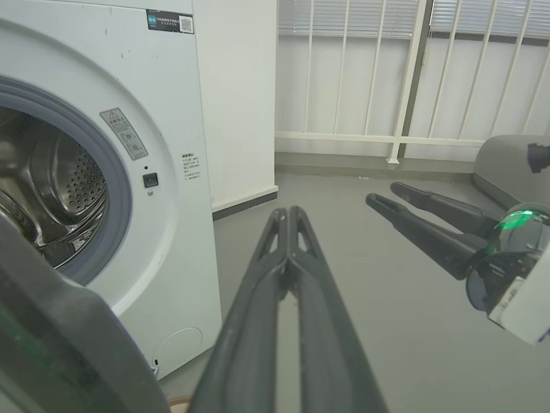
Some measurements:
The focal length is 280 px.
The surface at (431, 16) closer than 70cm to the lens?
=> No
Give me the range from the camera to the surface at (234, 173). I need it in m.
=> 1.283m
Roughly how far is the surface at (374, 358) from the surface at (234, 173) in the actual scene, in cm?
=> 89.8cm
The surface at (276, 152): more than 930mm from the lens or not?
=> Yes
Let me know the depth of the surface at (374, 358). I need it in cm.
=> 69.7cm
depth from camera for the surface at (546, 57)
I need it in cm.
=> 140.9cm
